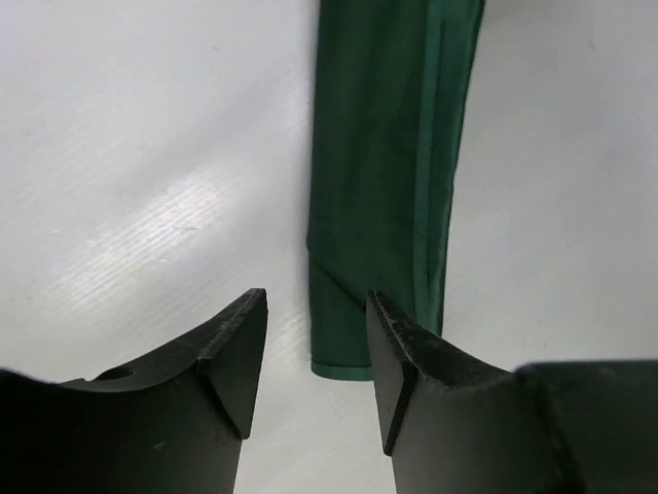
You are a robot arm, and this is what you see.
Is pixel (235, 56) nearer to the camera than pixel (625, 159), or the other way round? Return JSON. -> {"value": "pixel (235, 56)"}
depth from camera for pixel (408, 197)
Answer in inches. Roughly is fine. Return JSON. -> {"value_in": 10}
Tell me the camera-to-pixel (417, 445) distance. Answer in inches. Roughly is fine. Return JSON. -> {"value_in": 3}
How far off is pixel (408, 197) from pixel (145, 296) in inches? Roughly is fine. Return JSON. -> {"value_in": 7}
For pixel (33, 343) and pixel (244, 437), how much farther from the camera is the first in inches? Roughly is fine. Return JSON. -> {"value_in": 5}
